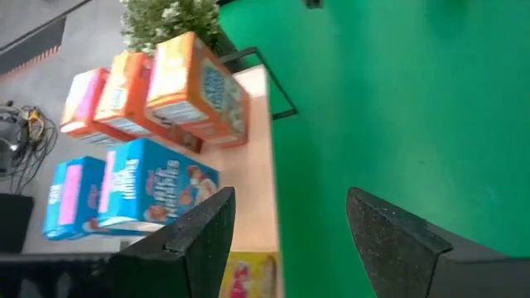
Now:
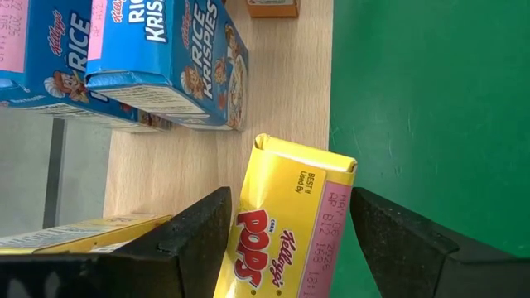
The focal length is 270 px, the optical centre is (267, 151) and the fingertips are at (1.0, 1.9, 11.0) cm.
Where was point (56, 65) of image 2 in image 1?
[90, 214]
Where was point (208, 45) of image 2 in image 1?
[171, 186]
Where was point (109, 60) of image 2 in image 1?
[108, 212]
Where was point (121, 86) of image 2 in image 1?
[115, 224]
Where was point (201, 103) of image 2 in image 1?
[164, 222]
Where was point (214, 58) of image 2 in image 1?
[178, 191]
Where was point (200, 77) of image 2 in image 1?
[164, 207]
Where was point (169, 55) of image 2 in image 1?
[136, 204]
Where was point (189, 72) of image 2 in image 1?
[152, 208]
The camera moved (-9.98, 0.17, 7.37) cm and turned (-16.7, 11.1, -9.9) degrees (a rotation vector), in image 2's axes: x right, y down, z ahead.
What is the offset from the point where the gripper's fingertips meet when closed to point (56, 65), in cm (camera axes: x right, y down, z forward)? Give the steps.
Match in image 1: (90, 214)
Lens distortion: small
Corrected for the turn = (90, 214) rotated by (16.7, -11.1, 9.9) degrees = (3, 97)
Shift in x = 3 - 56 = -53 px
Pixels from centre = 3 - 267 = -264 px
Depth = (focal length * move right - pixels from centre * move ahead) / shift = (270 * (-9.98) - (-264) * 7.37) / (-53) = (-2694.6 - (-1945.68)) / (-53) = -748.92 / (-53) = 14.1 cm
Right of the camera: about -11.2 cm
Down from the camera: about -4.5 cm
From the fingertips = (right, down, depth) - fingertips = (-11.2, -4.5, 14.1) - (1.0, 1.9, 11.0) = (-12.2, -6.4, 3.1) cm
Would closing now pinch that exact spot? no
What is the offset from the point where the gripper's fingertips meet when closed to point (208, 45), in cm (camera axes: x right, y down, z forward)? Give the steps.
Match in image 1: (171, 186)
Lens distortion: small
Corrected for the turn = (171, 186) rotated by (16.7, -11.1, 9.9) degrees = (107, 82)
Shift in x = 107 - 208 = -101 px
Pixels from centre = 107 - 267 = -160 px
Depth = (focal length * move right - pixels from centre * move ahead) / shift = (270 * (-9.98) - (-160) * 7.37) / (-101) = (-2694.6 - (-1179.2)) / (-101) = -1515.4 / (-101) = 15.0 cm
Right of the camera = (x - centre x) * depth / focal length = (208 - 267) * 15.0 / 270 = -3.3 cm
Down from the camera = (y - centre y) * depth / focal length = (45 - 151) * 15.0 / 270 = -5.9 cm
From the fingertips = (right, down, depth) - fingertips = (-3.3, -5.9, 15.0) - (1.0, 1.9, 11.0) = (-4.3, -7.8, 4.0) cm
Would closing now pinch that exact spot? no
